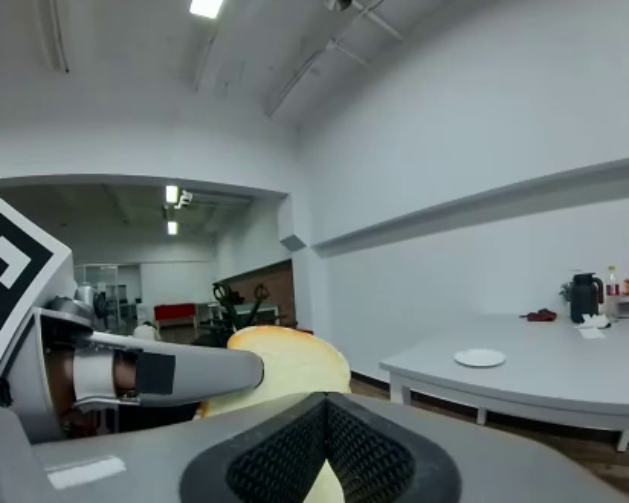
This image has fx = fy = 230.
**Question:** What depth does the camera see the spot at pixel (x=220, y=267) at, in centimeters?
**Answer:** 627.8 cm

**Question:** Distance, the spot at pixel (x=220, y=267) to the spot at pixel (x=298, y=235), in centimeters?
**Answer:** 456.8 cm

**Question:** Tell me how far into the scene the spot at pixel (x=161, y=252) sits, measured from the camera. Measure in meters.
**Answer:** 5.613 m

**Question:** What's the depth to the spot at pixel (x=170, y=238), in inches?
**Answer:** 227.4 in

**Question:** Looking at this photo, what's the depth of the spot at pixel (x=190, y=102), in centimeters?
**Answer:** 208.7 cm

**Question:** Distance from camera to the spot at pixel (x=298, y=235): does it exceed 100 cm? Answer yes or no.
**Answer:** yes

